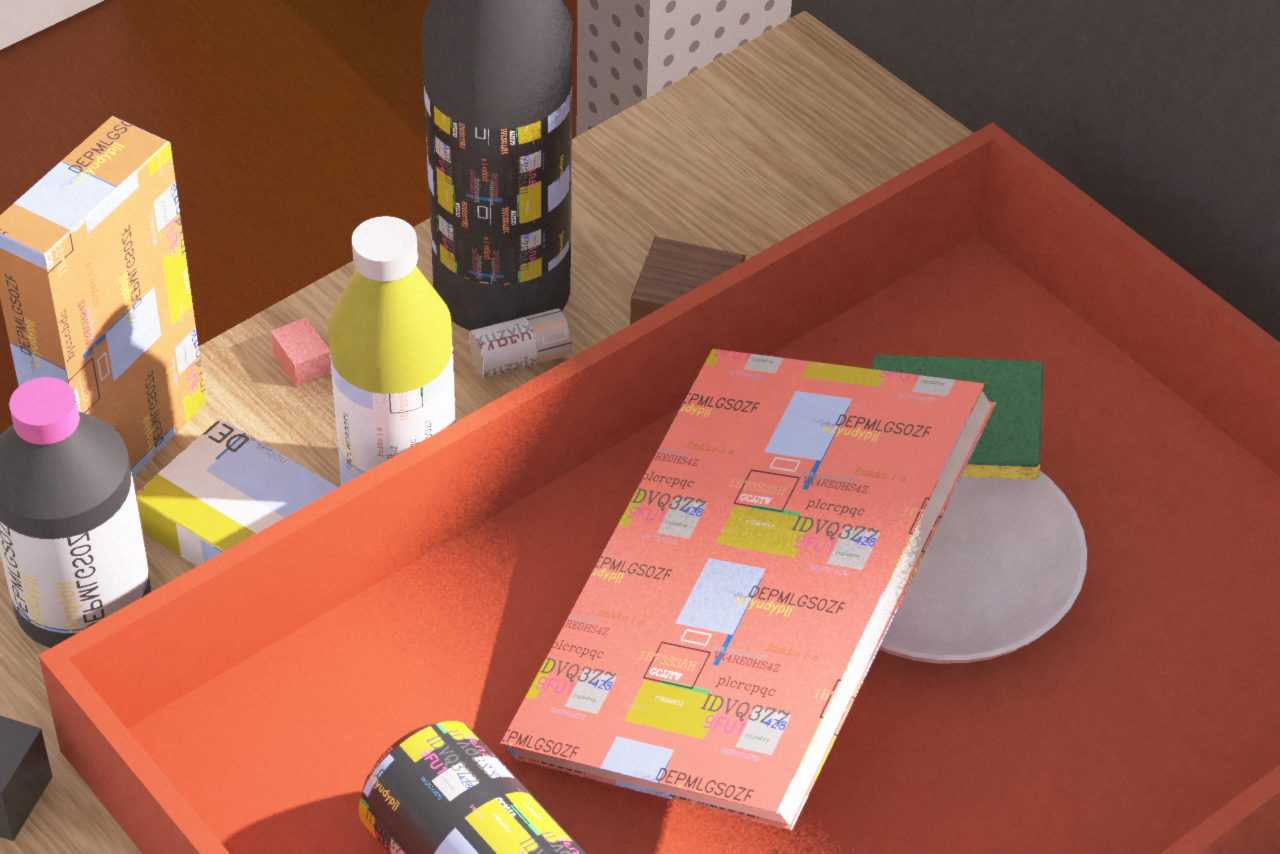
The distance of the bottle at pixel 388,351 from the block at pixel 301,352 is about 0.6ft.
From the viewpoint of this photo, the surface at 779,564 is 4.2ft away.
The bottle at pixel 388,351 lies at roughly 4.3ft from the camera.
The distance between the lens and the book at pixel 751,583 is 4.2ft.
